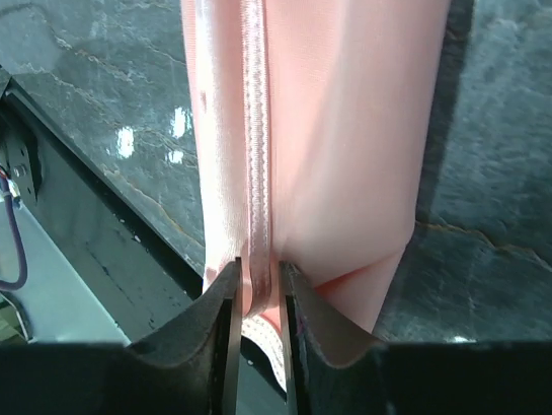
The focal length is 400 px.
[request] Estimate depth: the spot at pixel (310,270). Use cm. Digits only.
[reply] 13.4
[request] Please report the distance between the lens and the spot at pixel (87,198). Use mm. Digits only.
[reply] 270
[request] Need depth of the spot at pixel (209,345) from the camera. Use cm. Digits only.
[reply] 8.4
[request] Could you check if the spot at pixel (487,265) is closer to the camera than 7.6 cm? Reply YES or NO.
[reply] NO.
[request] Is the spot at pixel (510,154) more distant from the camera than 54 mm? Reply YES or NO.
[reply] YES.
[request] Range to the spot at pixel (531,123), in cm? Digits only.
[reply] 8.6
